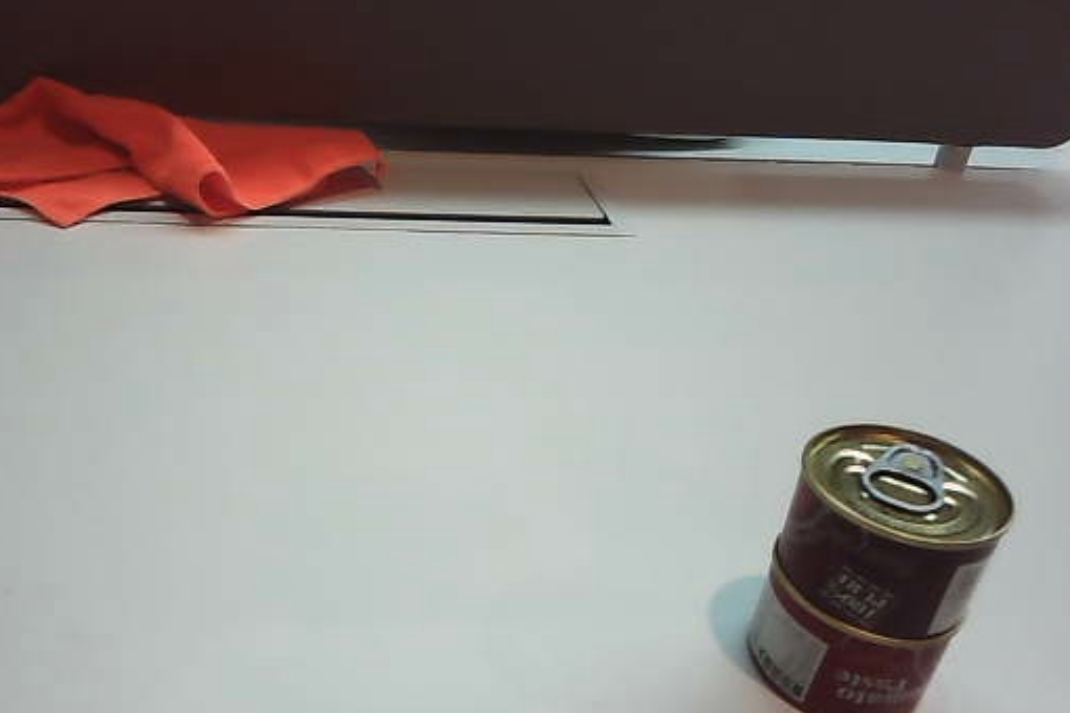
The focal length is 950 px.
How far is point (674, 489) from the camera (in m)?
0.373
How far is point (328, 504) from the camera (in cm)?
35.0
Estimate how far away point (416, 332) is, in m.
0.467
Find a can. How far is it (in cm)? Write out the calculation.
Location: (896, 519)
Edge pixels: (856, 626), (925, 435)
Span in the image = sqrt((925 - 856)**2 + (626 - 435)**2) = 203 px
Physical span ~ 5.8 cm
Depth = focal length * physical span / span in the image = 950 * 5.8 / 203 = 27.1 cm
